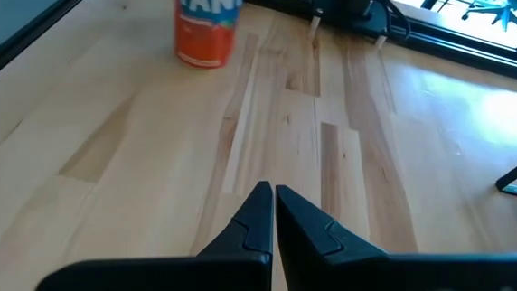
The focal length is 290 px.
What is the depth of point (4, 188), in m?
0.208
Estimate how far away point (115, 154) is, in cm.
24.3
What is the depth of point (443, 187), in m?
0.300
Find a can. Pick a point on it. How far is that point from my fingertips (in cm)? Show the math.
Where the fingertips would meet: pixel (280, 195), depth ≈ 10.9 cm
Can: pixel (209, 0), depth ≈ 27.7 cm
Ahead = object depth - fingertip depth = 27.7 - 10.9 = 16.8 cm
Right of the fingertips ≈ -5.1 cm
Down from the fingertips ≈ -15.6 cm
Straight-line distance = sqrt(ahead^2 + right^2 + down^2) = sqrt(16.8^2 + (-5.1)^2 + (-15.6)^2) = 23.5 cm
